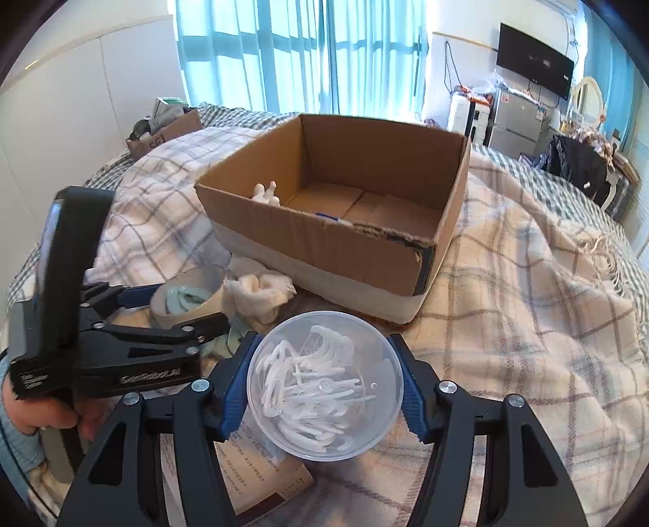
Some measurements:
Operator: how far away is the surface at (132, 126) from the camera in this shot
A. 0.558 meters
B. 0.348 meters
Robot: A. 0.558 meters
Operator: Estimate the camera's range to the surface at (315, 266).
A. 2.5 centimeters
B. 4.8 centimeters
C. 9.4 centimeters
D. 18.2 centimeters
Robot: D. 18.2 centimeters
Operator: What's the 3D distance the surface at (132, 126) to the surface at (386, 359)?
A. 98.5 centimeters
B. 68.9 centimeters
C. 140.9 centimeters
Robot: A. 98.5 centimeters
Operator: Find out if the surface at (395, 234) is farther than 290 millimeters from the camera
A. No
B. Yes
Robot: A. No
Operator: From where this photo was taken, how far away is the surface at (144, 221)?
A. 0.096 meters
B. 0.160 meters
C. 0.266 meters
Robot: C. 0.266 meters
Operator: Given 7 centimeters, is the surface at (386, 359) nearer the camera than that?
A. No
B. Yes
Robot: A. No
